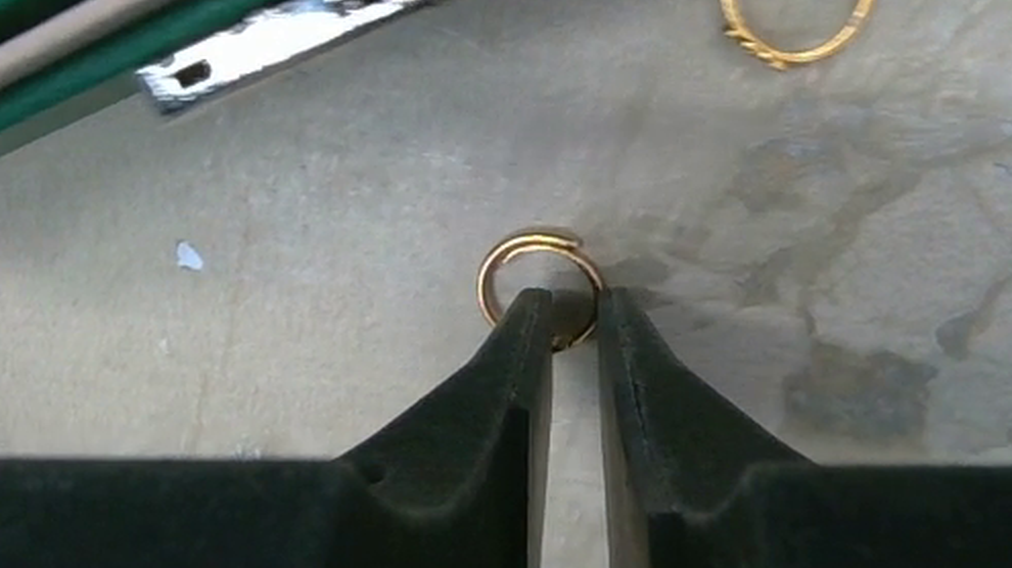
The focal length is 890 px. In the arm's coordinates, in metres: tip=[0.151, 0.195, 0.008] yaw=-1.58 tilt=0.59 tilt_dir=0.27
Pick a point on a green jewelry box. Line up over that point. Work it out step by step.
Green jewelry box: pixel (3, 9)
Spot straight below the gripper: (576, 298)
Offset right in the image: about -0.044 m
Offset up in the image: about 0.054 m
Image right, in the arm's axes = (cos(yaw), sin(yaw)) = (cos(-1.58), sin(-1.58)) = (-0.009, -1.000)
Image up, in the arm's axes = (-sin(yaw), cos(yaw)) = (1.000, -0.009)
Move = offset right * image right + offset up * image up = -0.044 * (-0.009, -1.000) + 0.054 * (1.000, -0.009) = (0.054, 0.044) m
Goal = tip + move = (0.151, 0.195) + (0.054, 0.044) = (0.205, 0.239) m
Distance to move = sqrt(0.054^2 + 0.044^2) = 0.070 m
Lined up to begin with (within 0.02 m)? 0.070 >= 0.02, so no
